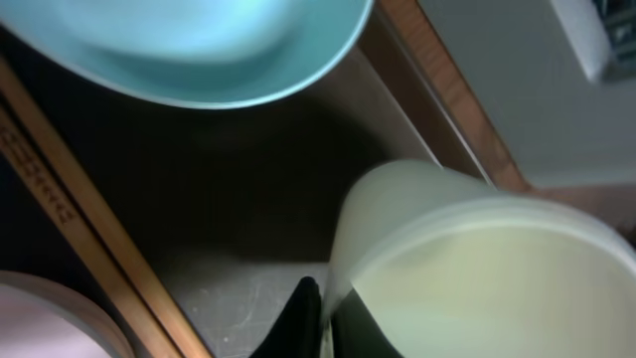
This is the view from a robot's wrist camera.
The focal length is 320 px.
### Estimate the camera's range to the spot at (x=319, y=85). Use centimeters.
About 15.4 centimeters

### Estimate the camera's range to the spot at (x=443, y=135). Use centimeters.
About 18.3 centimeters

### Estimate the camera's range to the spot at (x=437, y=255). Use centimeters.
About 13.1 centimeters

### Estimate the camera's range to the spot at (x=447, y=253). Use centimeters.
About 13.1 centimeters

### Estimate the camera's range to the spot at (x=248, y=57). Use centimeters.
About 13.5 centimeters

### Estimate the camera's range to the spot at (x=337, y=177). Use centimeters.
About 15.6 centimeters

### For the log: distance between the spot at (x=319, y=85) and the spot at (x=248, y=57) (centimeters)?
About 3.5 centimeters

